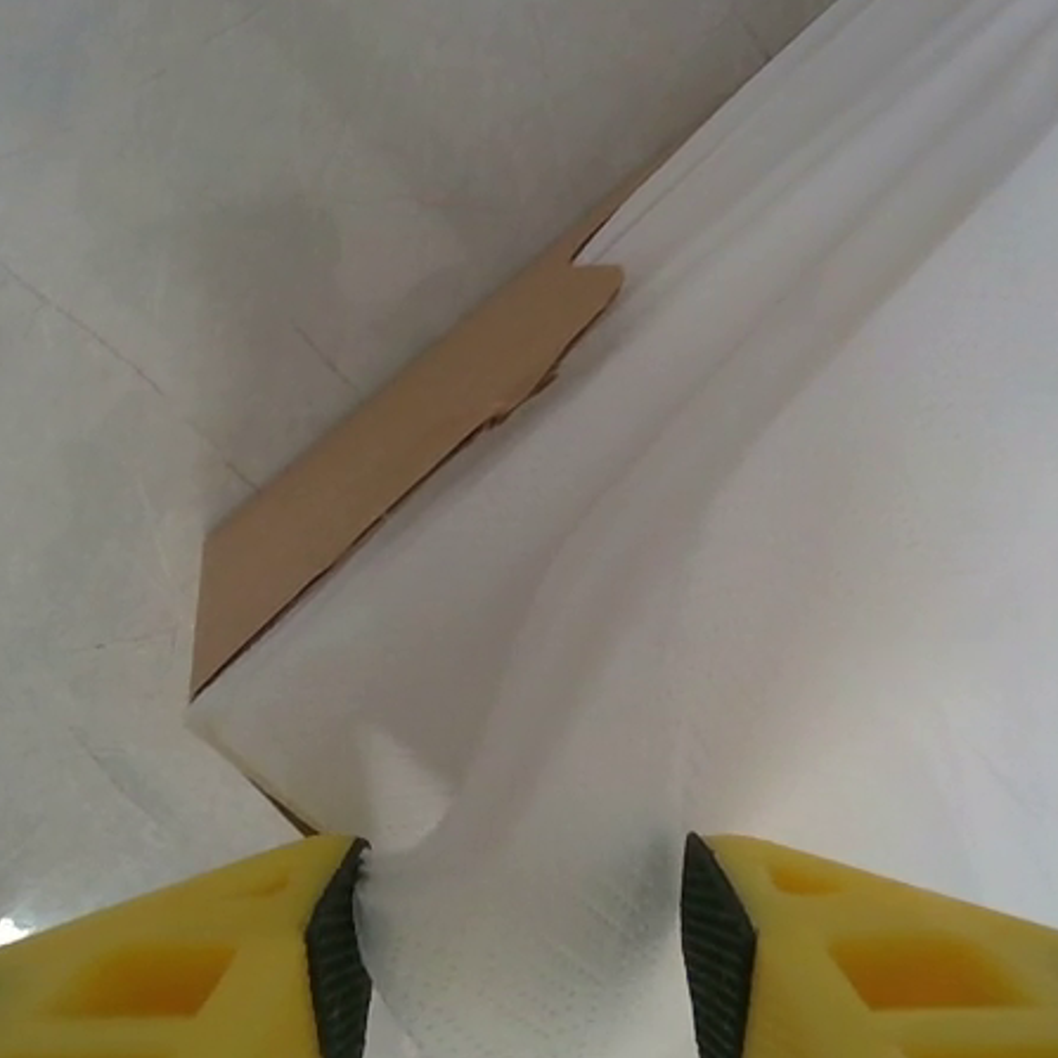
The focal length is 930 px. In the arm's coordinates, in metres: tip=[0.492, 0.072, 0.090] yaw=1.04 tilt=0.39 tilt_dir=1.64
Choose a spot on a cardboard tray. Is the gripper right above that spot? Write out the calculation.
Cardboard tray: at (382, 481)
Spot straight below the gripper: (528, 881)
Offset right in the picture ≈ -0.010 m
Offset up in the picture ≈ 0.038 m
Picture right, in the arm's axes = (cos(yaw), sin(yaw)) = (cos(1.04), sin(1.04)) = (0.506, 0.862)
Picture up, in the arm's axes = (-sin(yaw), cos(yaw)) = (-0.862, 0.506)
Move = offset right × picture right + offset up × picture up = -0.010 × (0.506, 0.862) + 0.038 × (-0.862, 0.506) = (-0.038, 0.011) m
Goal = tip + move = (0.492, 0.072) + (-0.038, 0.011) = (0.454, 0.083) m
Distance to move = √((-0.038)² + 0.011²) = 0.040 m
Lined up (within 0.02 m)? 0.040 ≥ 0.02, so no
